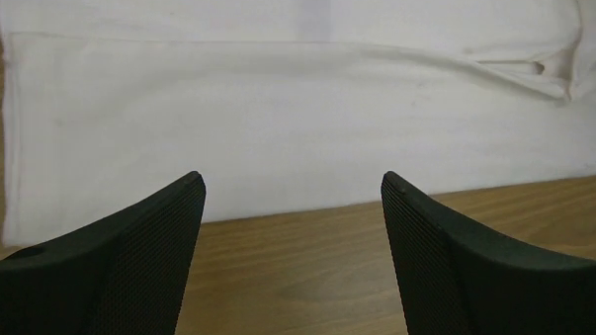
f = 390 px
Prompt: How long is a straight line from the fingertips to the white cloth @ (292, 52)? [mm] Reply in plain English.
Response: Looks like 154 mm.

